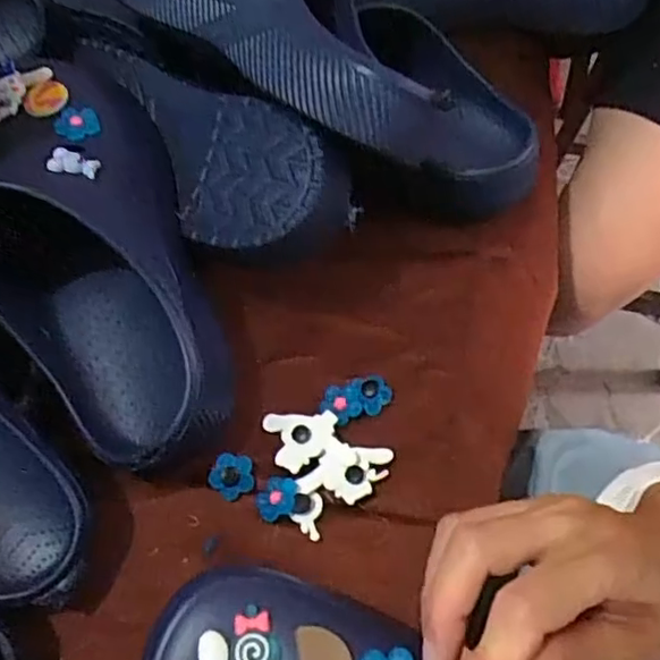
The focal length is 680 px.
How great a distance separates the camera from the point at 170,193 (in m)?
0.426

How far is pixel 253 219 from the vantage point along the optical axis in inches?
15.22

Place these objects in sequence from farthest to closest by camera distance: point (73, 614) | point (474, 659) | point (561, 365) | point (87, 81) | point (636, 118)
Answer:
point (561, 365), point (636, 118), point (87, 81), point (73, 614), point (474, 659)

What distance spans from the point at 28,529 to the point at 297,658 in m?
0.181

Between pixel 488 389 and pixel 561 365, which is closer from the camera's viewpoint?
pixel 488 389

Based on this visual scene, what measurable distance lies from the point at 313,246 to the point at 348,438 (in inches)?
5.91

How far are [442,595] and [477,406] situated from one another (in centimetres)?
18.4

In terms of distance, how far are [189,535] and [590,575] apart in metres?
0.220

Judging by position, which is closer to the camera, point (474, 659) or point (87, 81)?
point (474, 659)

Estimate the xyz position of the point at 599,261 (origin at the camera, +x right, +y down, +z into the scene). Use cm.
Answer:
(24.6, -6.3, 62.4)

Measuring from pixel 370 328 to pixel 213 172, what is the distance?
0.141 m

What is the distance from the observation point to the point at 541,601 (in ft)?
0.761

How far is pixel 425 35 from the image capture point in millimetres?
515

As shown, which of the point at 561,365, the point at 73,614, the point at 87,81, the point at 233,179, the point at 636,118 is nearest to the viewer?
the point at 73,614

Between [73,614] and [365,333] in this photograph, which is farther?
[365,333]

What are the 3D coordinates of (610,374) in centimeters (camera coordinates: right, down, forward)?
(47.7, 7.6, 116.2)

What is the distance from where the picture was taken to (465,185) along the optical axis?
46.7cm

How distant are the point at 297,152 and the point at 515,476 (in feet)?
0.927

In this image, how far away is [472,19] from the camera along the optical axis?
0.624 metres

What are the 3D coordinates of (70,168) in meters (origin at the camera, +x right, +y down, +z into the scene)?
(-0.143, -0.089, 0.376)

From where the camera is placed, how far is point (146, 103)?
0.462 meters

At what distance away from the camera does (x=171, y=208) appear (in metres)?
0.421

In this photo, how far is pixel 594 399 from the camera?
1.118 metres
